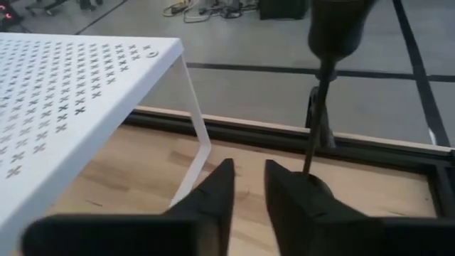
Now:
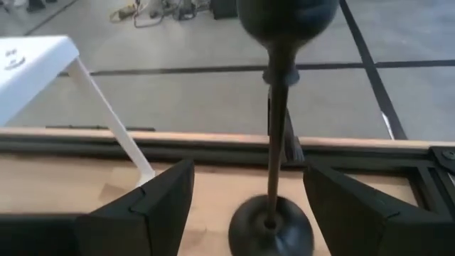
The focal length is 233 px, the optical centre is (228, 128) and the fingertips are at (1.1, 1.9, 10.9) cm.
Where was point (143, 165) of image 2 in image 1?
[204, 139]
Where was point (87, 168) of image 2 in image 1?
[158, 137]
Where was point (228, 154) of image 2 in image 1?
[273, 138]
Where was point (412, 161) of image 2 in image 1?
[432, 160]
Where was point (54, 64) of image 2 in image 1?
[170, 58]
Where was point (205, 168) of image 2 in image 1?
[252, 148]
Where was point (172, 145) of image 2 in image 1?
[228, 126]
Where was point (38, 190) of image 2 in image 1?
[121, 149]
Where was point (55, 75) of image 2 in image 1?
[168, 67]
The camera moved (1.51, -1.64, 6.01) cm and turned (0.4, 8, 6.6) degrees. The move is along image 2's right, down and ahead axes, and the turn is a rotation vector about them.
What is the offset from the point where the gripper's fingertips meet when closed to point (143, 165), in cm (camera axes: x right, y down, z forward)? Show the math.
In image 1: (204, 139)
Lens distortion: small
Without the rotation = (204, 139) rotated by (-0.4, -8, -6.6) degrees = (172, 146)
Parallax in x = 172 - 143 = 29 px
Pixels from centre = 172 - 228 = -56 px
Depth = (focal length * move right - pixels from centre * move ahead) / parallax = (233 * 1.51 - (-56) * 6.01) / 29 = (351.83 - (-336.56)) / 29 = 688.39 / 29 = 23.7 cm
Right of the camera = (x - centre x) * depth / focal length = (143 - 228) * 23.7 / 233 = -8.6 cm
Down from the camera = (y - centre y) * depth / focal length = (165 - 128) * 23.7 / 233 = 3.8 cm
Offset = (right, down, depth) - fingertips = (-8.6, 3.8, 23.7) - (1.1, 1.9, 10.9) = (-9.7, 1.9, 12.8) cm
Would the fingertips close on that exact spot? no
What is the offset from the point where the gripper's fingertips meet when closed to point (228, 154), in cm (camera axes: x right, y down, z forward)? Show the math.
In image 1: (273, 138)
Lens distortion: small
Without the rotation = (273, 138) rotated by (-0.4, -8, -6.6) degrees = (241, 136)
Parallax in y = 136 - 154 = -18 px
Pixels from centre = 136 - 128 = 8 px
Depth = (focal length * move down - pixels from centre * move ahead) / parallax = (233 * (-1.64) - 8 * 6.01) / (-18) = (-382.12 - 48.08) / (-18) = -430.2 / (-18) = 23.9 cm
Right of the camera = (x - centre x) * depth / focal length = (228 - 228) * 23.9 / 233 = 0.0 cm
Down from the camera = (y - centre y) * depth / focal length = (154 - 128) * 23.9 / 233 = 2.7 cm
Offset = (right, down, depth) - fingertips = (0.0, 2.7, 23.9) - (1.1, 1.9, 10.9) = (-1.1, 0.8, 13.0) cm
Would the fingertips close on that exact spot? no
